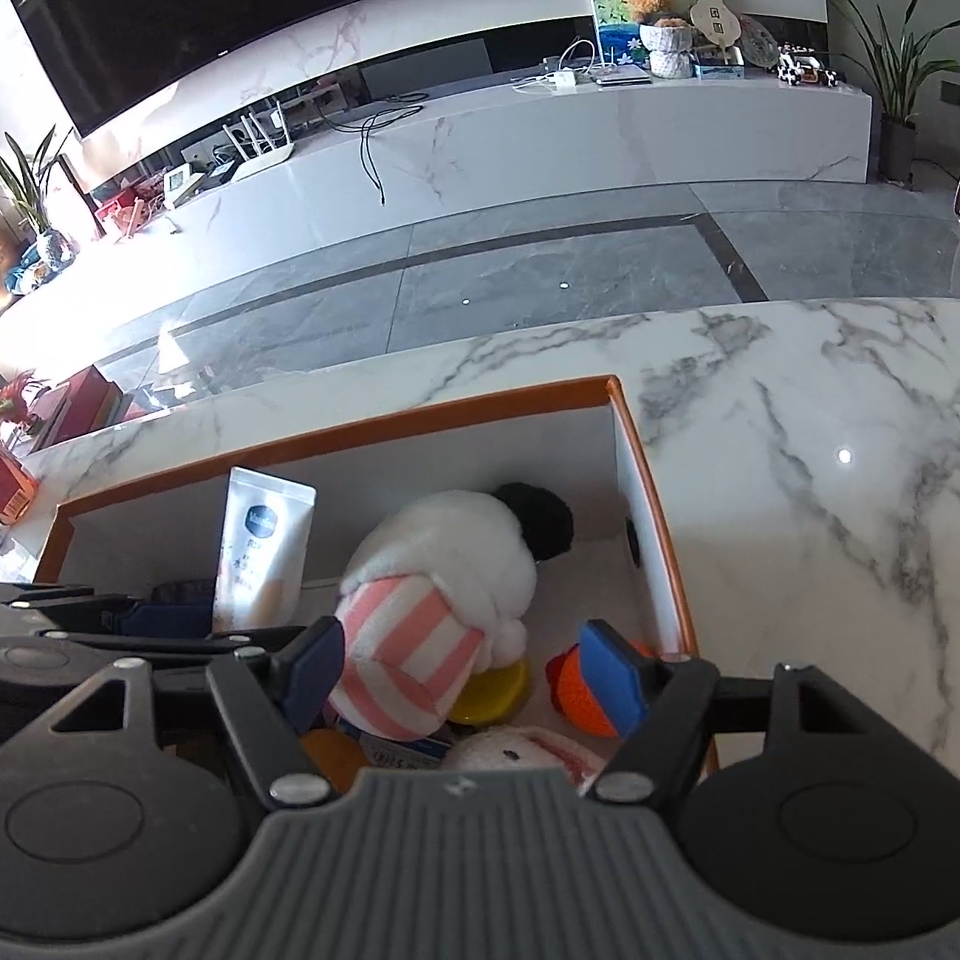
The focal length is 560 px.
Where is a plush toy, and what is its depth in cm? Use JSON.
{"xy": [438, 588], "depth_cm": 19.2}
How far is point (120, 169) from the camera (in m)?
1.414
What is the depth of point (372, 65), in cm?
127.9
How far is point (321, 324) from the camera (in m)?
1.255
